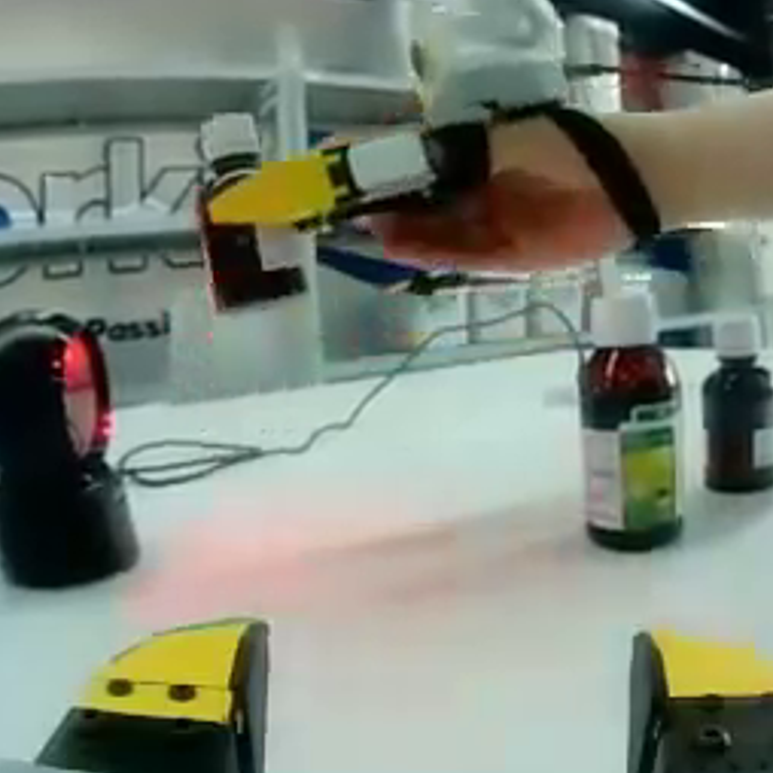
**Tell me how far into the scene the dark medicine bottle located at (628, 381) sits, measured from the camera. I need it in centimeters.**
approximately 26.8 cm

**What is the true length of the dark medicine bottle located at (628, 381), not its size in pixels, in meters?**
approximately 0.113 m

